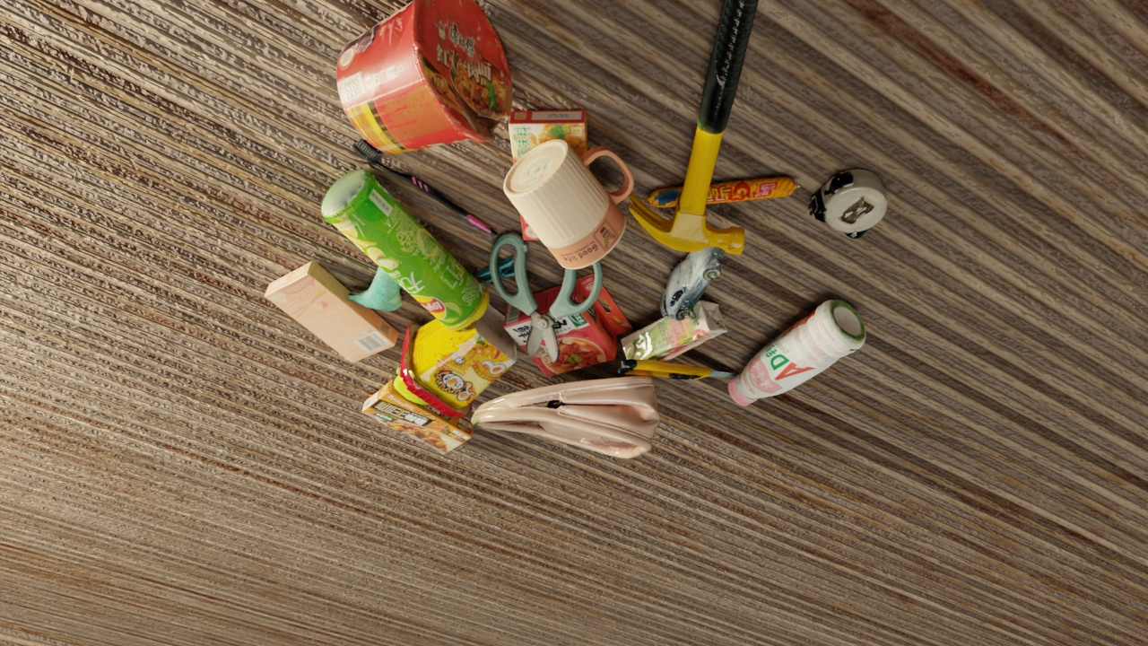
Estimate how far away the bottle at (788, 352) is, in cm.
103.5
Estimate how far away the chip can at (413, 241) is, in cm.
94.2
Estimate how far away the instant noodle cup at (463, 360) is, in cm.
105.1
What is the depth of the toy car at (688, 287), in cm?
94.7
